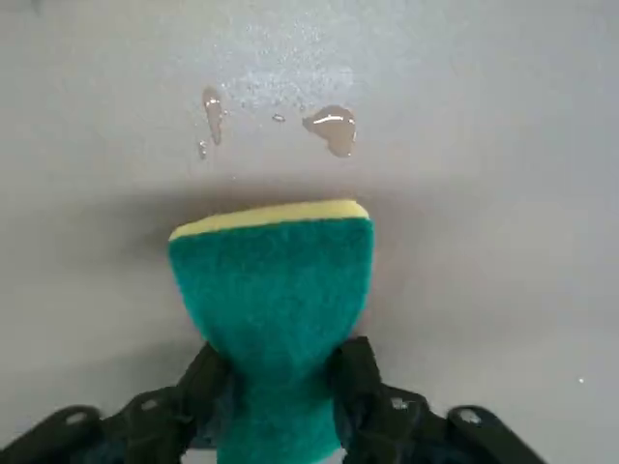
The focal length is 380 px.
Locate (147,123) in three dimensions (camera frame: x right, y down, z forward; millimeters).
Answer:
(-63, -43, 141)

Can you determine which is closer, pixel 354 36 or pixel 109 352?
pixel 354 36

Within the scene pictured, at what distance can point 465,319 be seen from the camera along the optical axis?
170 millimetres

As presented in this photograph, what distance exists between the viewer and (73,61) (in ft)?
0.441

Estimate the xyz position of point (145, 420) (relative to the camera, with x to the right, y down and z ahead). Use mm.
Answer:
(-43, 47, 95)

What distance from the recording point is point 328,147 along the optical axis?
0.147 m

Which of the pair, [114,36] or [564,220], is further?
[564,220]

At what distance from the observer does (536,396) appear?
18.4 centimetres

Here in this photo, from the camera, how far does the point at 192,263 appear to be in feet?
0.397

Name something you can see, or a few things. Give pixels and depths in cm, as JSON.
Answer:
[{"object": "sponge", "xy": [272, 309], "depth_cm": 12.5}, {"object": "brown table", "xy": [503, 144], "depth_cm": 15.1}]

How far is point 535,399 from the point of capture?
184mm

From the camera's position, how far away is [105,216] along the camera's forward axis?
14.9 cm

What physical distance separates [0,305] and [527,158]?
0.748 feet

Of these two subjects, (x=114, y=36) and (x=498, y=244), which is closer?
(x=114, y=36)

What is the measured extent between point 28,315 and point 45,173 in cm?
6.2

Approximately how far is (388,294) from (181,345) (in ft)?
0.310

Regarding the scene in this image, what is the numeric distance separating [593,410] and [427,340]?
0.099 m

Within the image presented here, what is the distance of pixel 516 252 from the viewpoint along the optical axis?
0.163 m
